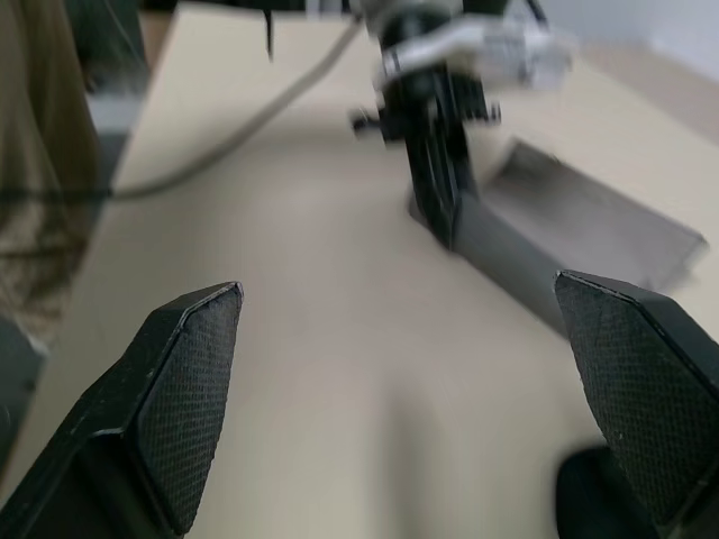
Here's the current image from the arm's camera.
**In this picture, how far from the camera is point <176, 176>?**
About 31.5 cm from the camera.

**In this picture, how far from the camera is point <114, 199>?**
About 29.2 cm from the camera.

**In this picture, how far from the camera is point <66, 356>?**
About 20.7 cm from the camera.

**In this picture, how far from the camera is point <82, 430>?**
About 5.4 cm from the camera.

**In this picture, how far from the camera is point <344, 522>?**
About 16.3 cm from the camera.

